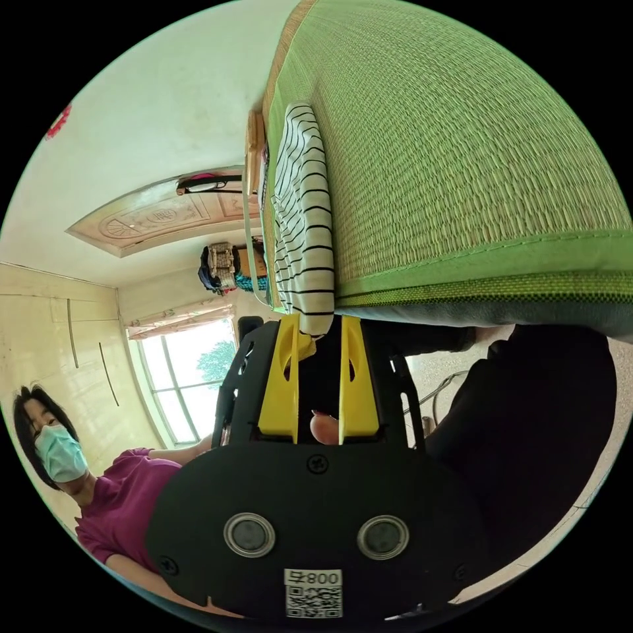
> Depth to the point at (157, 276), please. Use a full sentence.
The distance from the camera to the point at (157, 276) is 252.7 centimeters.
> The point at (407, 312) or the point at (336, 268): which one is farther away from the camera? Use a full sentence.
In this photo, of the point at (407, 312) and the point at (336, 268), the more distant one is the point at (336, 268).
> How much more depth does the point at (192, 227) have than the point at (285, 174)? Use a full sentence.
Depth-wise, the point at (192, 227) exceeds the point at (285, 174) by 140.3 centimeters.
